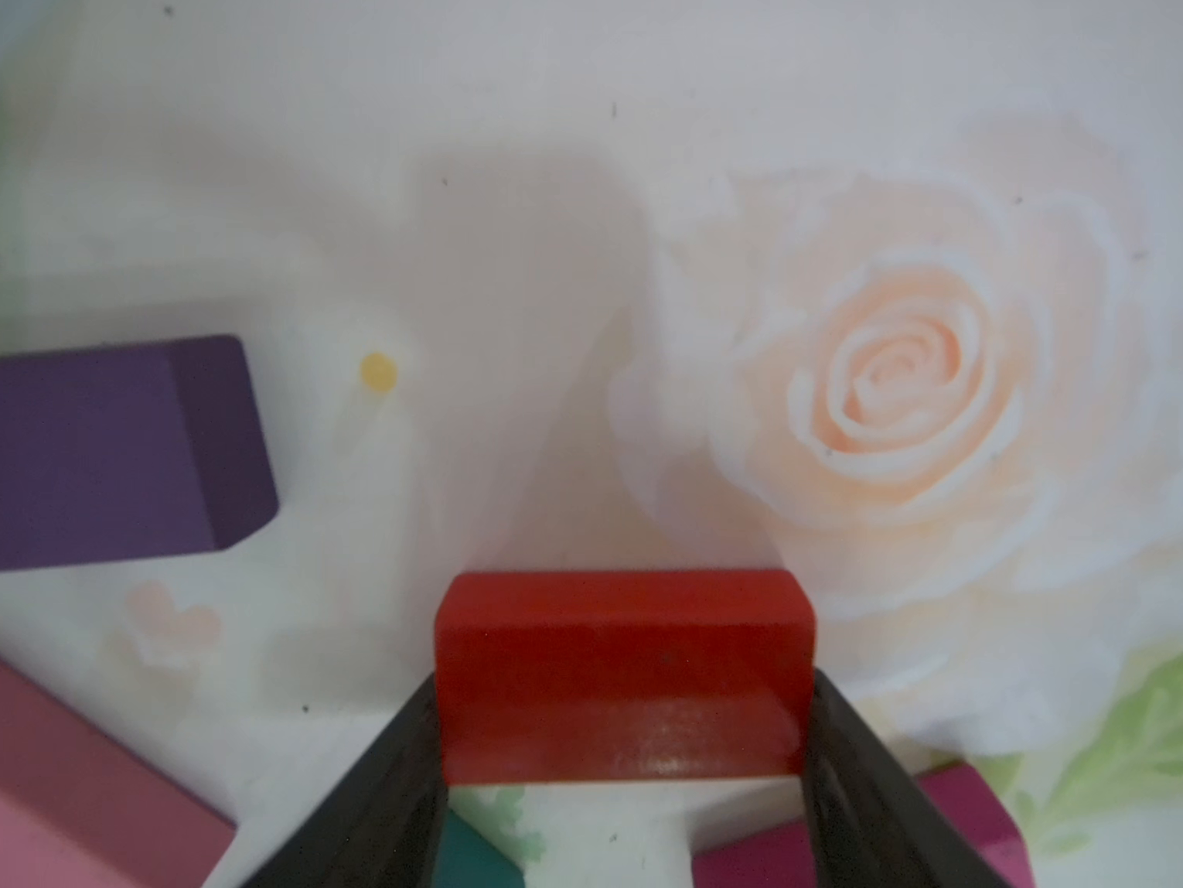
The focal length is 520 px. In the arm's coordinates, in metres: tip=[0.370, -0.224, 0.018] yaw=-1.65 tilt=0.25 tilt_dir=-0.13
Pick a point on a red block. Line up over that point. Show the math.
Red block: pixel (623, 627)
Spot straight below the gripper: (630, 703)
Offset right in the picture ≈ -0.001 m
Offset up in the picture ≈ 0.021 m
Picture right, in the arm's axes = (cos(yaw), sin(yaw)) = (cos(-1.65), sin(-1.65)) = (-0.079, -0.997)
Picture up, in the arm's axes = (-sin(yaw), cos(yaw)) = (0.997, -0.079)
Move = offset right · picture right + offset up · picture up = -0.001 · (-0.079, -0.997) + 0.021 · (0.997, -0.079) = (0.021, -0.001) m
New position = tip + move = (0.370, -0.224) + (0.021, -0.001) = (0.391, -0.225) m
Distance to move = √(0.021² + (-0.001)²) = 0.021 m
Lined up before moving (within 0.02 m)? 0.021 ≥ 0.02, so no
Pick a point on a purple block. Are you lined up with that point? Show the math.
Purple block: pixel (73, 450)
Spot straight below the gripper: (630, 703)
Offset right in the picture ≈ -0.080 m
Offset up in the picture ≈ 0.049 m
Picture right, in the arm's axes = (cos(yaw), sin(yaw)) = (cos(-1.65), sin(-1.65)) = (-0.079, -0.997)
Picture up, in the arm's axes = (-sin(yaw), cos(yaw)) = (0.997, -0.079)
Move = offset right · picture right + offset up · picture up = -0.080 · (-0.079, -0.997) + 0.049 · (0.997, -0.079) = (0.055, 0.076) m
New position = tip + move = (0.370, -0.224) + (0.055, 0.076) = (0.425, -0.148) m
Distance to move = √(0.055² + 0.076²) = 0.094 m
Lined up (within 0.02 m)? 0.094 ≥ 0.02, so no
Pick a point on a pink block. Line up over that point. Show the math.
Pink block: pixel (23, 771)
Spot straight below the gripper: (630, 703)
Offset right in the picture ≈ -0.102 m
Offset up in the picture ≈ -0.004 m
Picture right, in the arm's axes = (cos(yaw), sin(yaw)) = (cos(-1.65), sin(-1.65)) = (-0.079, -0.997)
Picture up, in the arm's axes = (-sin(yaw), cos(yaw)) = (0.997, -0.079)
Move = offset right · picture right + offset up · picture up = -0.102 · (-0.079, -0.997) + (-0.004) · (0.997, -0.079) = (0.004, 0.102) m
New position = tip + move = (0.370, -0.224) + (0.004, 0.102) = (0.374, -0.122) m
Distance to move = √(0.004² + 0.102²) = 0.102 m
Lined up before moving (within 0.02 m)? 0.102 ≥ 0.02, so no
